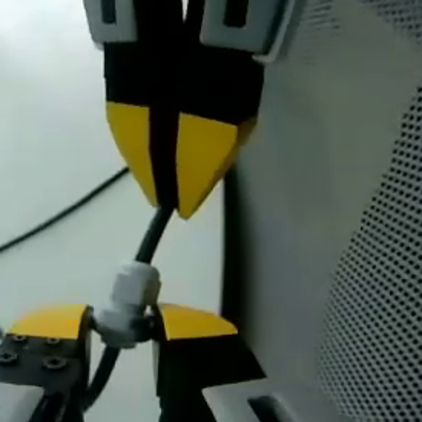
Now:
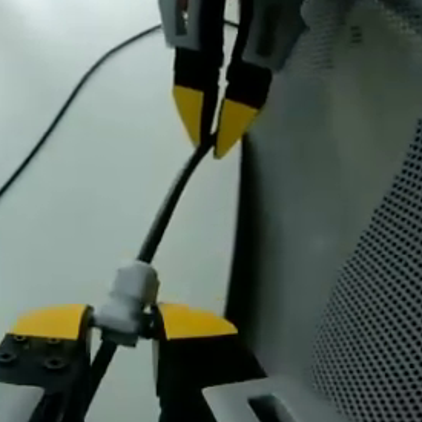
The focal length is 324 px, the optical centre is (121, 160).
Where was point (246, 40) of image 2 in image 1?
moved
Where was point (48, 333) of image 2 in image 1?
on the gripper
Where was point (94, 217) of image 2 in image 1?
[81, 235]
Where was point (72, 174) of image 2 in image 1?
[56, 193]
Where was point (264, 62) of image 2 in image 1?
moved
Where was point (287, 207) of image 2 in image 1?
[274, 209]
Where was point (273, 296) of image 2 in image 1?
[268, 300]
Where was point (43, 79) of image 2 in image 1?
[20, 99]
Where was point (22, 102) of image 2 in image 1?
[0, 124]
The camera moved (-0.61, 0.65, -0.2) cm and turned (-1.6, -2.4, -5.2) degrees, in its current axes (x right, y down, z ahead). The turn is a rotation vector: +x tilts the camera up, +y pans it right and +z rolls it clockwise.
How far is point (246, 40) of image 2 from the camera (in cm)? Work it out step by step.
Match in image 1: it moved, so can't triangulate
Depth by eye ~ 14.7 cm
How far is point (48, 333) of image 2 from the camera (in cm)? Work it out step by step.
Match in image 1: it moves with the camera, so can't triangulate
Depth by eye ~ 8.4 cm
